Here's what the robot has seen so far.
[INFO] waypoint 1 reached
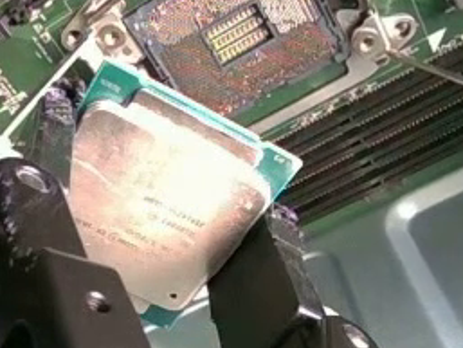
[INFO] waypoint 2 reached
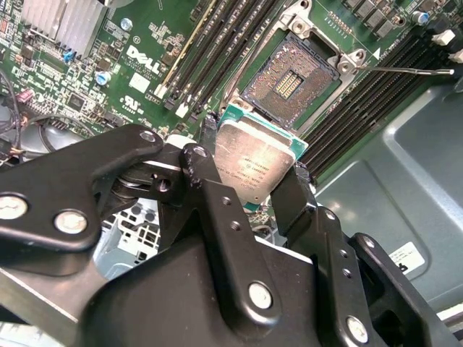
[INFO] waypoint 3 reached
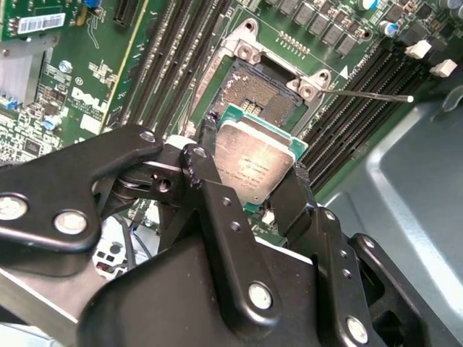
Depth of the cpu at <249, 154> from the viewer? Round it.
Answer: The cpu at <249, 154> lies at roughly 14 centimetres from the camera.
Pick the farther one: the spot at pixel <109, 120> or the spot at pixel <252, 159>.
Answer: Between the spot at pixel <109, 120> and the spot at pixel <252, 159>, the one lying at greater depth is the spot at pixel <109, 120>.
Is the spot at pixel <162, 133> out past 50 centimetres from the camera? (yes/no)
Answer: no
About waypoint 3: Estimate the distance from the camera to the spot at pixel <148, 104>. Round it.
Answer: The camera is separated from the spot at pixel <148, 104> by 20 centimetres.
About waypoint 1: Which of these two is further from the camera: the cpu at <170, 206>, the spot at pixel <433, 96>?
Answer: Depth comparison of the cpu at <170, 206> and the spot at pixel <433, 96>: the farther is the spot at pixel <433, 96>.
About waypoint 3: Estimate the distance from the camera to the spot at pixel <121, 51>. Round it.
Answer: Seen from the camera, the spot at pixel <121, 51> lies at a depth of 18 centimetres.
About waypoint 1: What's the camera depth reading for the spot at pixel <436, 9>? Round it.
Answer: The distance from the camera to the spot at pixel <436, 9> comes out to 25 centimetres.
